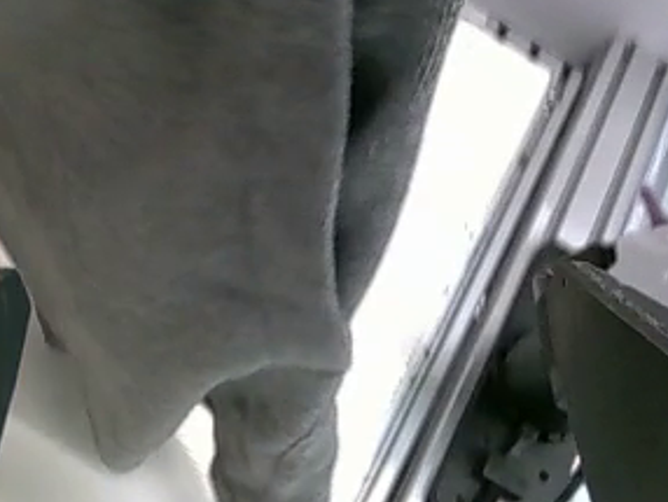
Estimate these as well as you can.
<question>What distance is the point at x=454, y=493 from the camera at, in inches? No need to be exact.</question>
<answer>I'd estimate 21 in.</answer>
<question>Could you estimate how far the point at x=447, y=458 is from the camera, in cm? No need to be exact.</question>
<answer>I'd say 54 cm.</answer>
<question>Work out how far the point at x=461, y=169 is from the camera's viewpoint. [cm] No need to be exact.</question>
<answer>Somewhere near 63 cm.</answer>
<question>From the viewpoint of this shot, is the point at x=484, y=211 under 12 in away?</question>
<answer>Nope</answer>
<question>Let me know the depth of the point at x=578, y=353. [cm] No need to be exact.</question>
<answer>The point at x=578, y=353 sits about 14 cm away.</answer>
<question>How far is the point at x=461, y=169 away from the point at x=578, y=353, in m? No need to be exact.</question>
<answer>Around 0.49 m.</answer>
